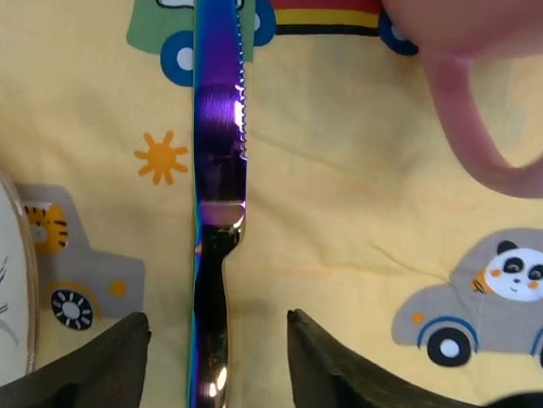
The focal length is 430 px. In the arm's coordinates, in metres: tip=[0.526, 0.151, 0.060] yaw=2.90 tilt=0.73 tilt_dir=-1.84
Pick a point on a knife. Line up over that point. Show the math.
Knife: at (214, 270)
Where the gripper would land: (217, 306)
Gap right in the image: about -0.001 m
Gap up in the image: about 0.014 m
Image right, in the arm's axes = (cos(yaw), sin(yaw)) = (cos(2.90), sin(2.90)) = (-0.971, 0.239)
Image up, in the arm's axes = (-sin(yaw), cos(yaw)) = (-0.239, -0.971)
Move = gap right * image right + gap up * image up = -0.001 * (-0.971, 0.239) + 0.014 * (-0.239, -0.971) = (-0.002, -0.014) m
Goal = tip + move = (0.526, 0.151) + (-0.002, -0.014) = (0.524, 0.137) m
Distance to move = sqrt((-0.002)^2 + (-0.014)^2) = 0.014 m
Already lined up (within 0.02 m)? 0.014 < 0.02, so yes
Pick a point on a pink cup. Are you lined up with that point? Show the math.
Pink cup: at (474, 21)
Where the gripper would land: (217, 306)
Gap right in the image: about 0.069 m
Gap up in the image: about 0.085 m
Image right, in the arm's axes = (cos(yaw), sin(yaw)) = (cos(2.90), sin(2.90)) = (-0.971, 0.239)
Image up, in the arm's axes = (-sin(yaw), cos(yaw)) = (-0.239, -0.971)
Move = gap right * image right + gap up * image up = 0.069 * (-0.971, 0.239) + 0.085 * (-0.239, -0.971) = (-0.087, -0.066) m
Goal = tip + move = (0.526, 0.151) + (-0.087, -0.066) = (0.439, 0.085) m
Distance to move = sqrt((-0.087)^2 + (-0.066)^2) = 0.109 m
Lined up (within 0.02 m)? 0.109 >= 0.02, so no
